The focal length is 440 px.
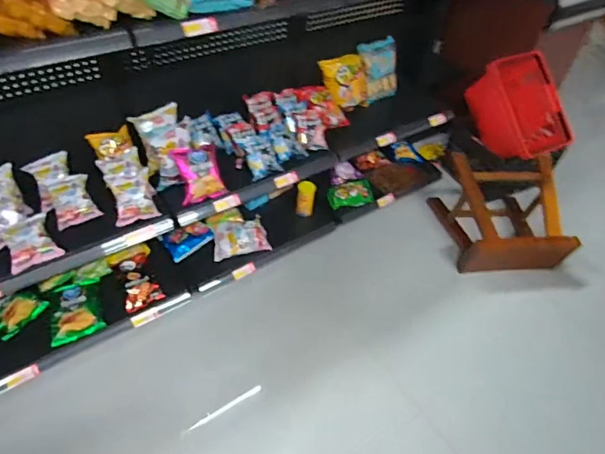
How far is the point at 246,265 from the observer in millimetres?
1775

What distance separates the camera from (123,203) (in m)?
1.435

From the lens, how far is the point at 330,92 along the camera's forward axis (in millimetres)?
1854

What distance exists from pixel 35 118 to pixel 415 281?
156.5 centimetres

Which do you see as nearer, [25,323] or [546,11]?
[25,323]

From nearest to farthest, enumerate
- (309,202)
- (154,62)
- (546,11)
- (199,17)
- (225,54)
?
(199,17) → (154,62) → (225,54) → (309,202) → (546,11)

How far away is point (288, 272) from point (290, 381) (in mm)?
435

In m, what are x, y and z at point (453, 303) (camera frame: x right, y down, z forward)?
(0.649, 0.325, 1.935)

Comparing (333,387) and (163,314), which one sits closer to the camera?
(163,314)

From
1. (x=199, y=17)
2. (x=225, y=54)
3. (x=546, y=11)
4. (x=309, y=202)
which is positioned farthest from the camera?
(x=546, y=11)

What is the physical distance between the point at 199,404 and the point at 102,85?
1.183 meters

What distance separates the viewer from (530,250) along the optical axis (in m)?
1.717

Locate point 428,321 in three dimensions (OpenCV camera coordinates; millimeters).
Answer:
(546, 405, 1952)

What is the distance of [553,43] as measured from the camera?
220.2 cm

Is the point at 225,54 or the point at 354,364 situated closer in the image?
the point at 225,54

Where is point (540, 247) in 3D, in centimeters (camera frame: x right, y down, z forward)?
(89.6, 7.4, 169.0)

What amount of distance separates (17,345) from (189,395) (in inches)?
23.95

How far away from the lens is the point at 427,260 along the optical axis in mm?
1941

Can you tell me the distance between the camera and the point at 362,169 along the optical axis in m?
2.059

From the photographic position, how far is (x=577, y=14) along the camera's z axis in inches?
80.99

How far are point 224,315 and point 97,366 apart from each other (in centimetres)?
47.1

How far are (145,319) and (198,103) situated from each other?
0.815 m

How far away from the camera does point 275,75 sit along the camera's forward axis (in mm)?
1762
